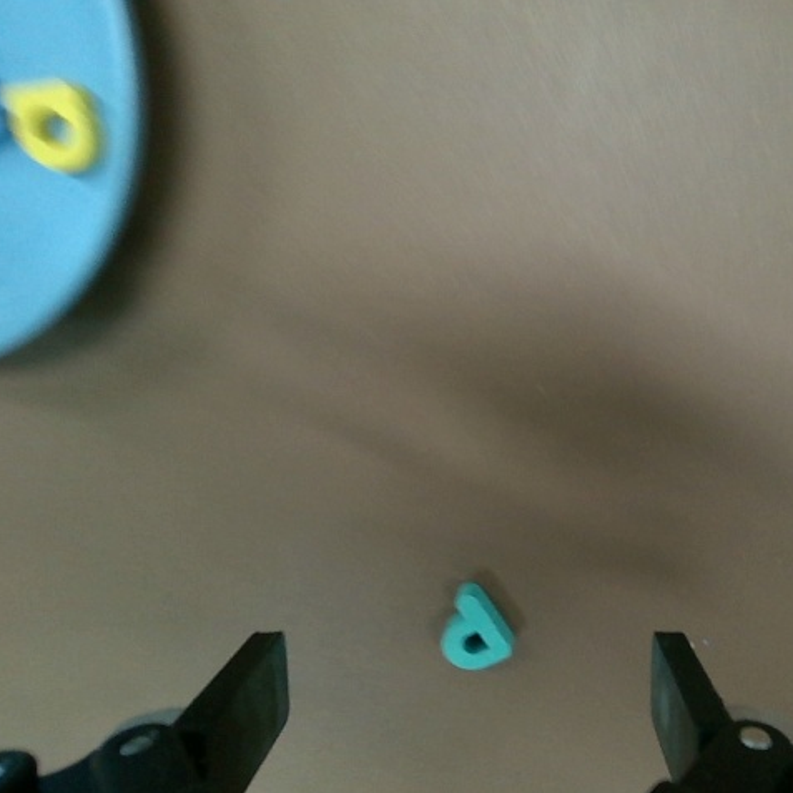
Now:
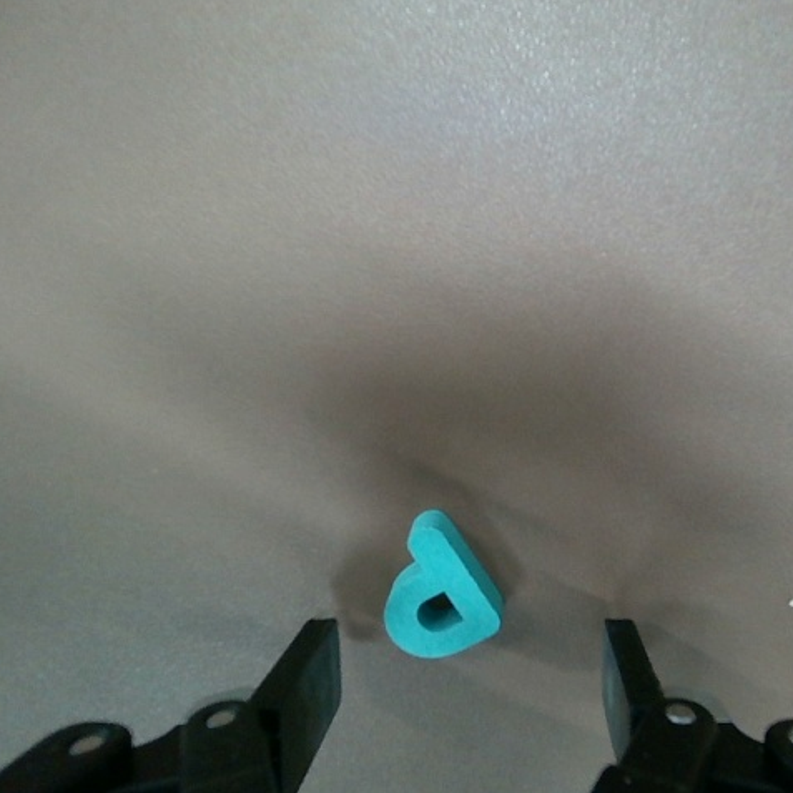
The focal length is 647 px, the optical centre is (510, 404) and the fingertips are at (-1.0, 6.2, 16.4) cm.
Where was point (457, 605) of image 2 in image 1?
[485, 640]
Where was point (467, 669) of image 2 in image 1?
[491, 676]
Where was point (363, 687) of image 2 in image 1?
[426, 684]
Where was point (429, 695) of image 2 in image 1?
[467, 691]
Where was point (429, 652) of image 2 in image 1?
[467, 665]
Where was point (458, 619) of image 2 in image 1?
[485, 647]
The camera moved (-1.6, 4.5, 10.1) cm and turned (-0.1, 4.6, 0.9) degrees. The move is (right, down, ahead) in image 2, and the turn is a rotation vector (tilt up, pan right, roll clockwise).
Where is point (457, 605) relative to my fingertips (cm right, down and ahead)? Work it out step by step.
In image 1: (485, 640)
Lens distortion: small
With the camera's turn undone = (485, 640) rotated by (0.1, -4.6, -0.9) degrees = (436, 641)
Disparity in y = 641 - 605 = 36 px
Pixels from centre = 641 - 404 = 237 px
Depth = (focal length * move down - pixels from centre * move ahead) / disparity = (647 * 4.5 - 237 * 10.1) / 36 = (2911.5 - 2393.7) / 36 = 517.8 / 36 = 14.4 cm
Right of the camera = (x - centre x) * depth / focal length = (457 - 510) * 14.4 / 647 = -1.2 cm
Down from the camera = (y - centre y) * depth / focal length = (605 - 404) * 14.4 / 647 = 4.5 cm
From the fingertips = (right, down, depth) - fingertips = (-1.2, 4.5, 14.4) - (-1.0, 6.2, 16.4) = (-0.2, -1.7, -2.0) cm
Between the fingers? no
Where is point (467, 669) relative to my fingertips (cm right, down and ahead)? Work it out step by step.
In image 1: (491, 676)
Lens distortion: small
With the camera's turn undone = (491, 676) rotated by (0.1, -4.6, -0.9) degrees = (443, 677)
Disparity in x = 443 - 467 = -24 px
Pixels from centre = 443 - 510 = -67 px
Depth = (focal length * move right - pixels from centre * move ahead) / disparity = (647 * (-1.6) - (-67) * 10.1) / (-24) = (-1035.2 - (-676.7)) / (-24) = -358.5 / (-24) = 14.9 cm
Right of the camera = (x - centre x) * depth / focal length = (467 - 510) * 14.9 / 647 = -1.0 cm
Down from the camera = (y - centre y) * depth / focal length = (669 - 404) * 14.9 / 647 = 6.1 cm
From the fingertips = (right, down, depth) - fingertips = (-1.0, 6.1, 14.9) - (-1.0, 6.2, 16.4) = (0.0, -0.1, -1.5) cm
Between the fingers? yes
